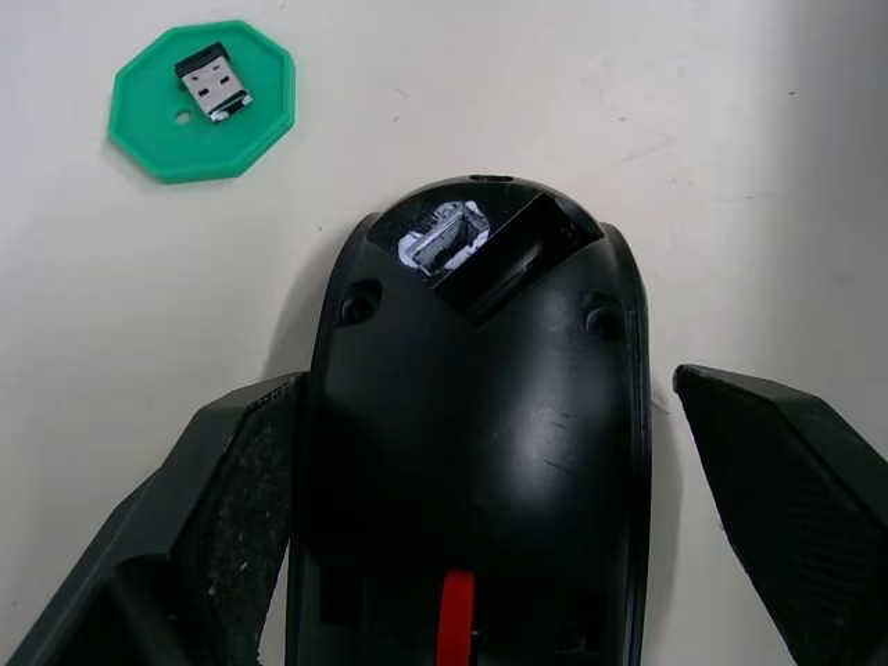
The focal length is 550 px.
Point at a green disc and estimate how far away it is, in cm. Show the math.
Pixel: (158, 125)
Edge pixels: (137, 163), (268, 39)
Size in pixels = √((268 − 137)² + (163 − 39)²) = 180 px
Physical size ≈ 4.7 cm
Depth = focal length × physical size ÷ size in pixels = 550 × 4.7 ÷ 180 = 14.4 cm
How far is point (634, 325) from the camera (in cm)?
9.0
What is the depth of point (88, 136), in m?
0.154
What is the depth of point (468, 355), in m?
0.088
